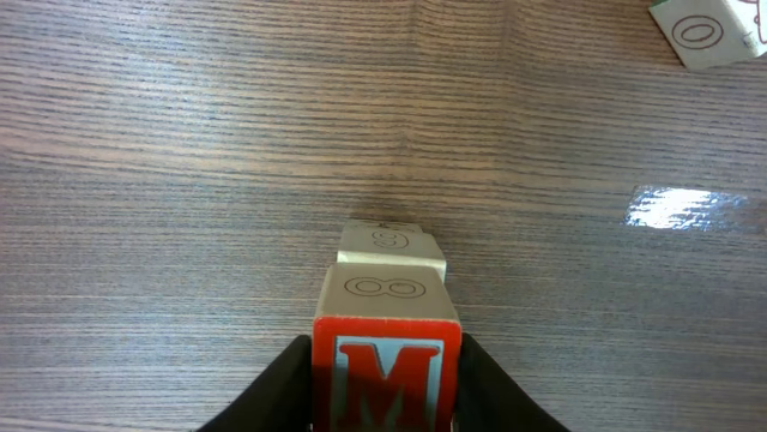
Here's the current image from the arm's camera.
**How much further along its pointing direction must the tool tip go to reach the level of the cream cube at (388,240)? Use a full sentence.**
The remaining forward travel before the fingers are even with the cream cube at (388,240) is 1.6 inches.

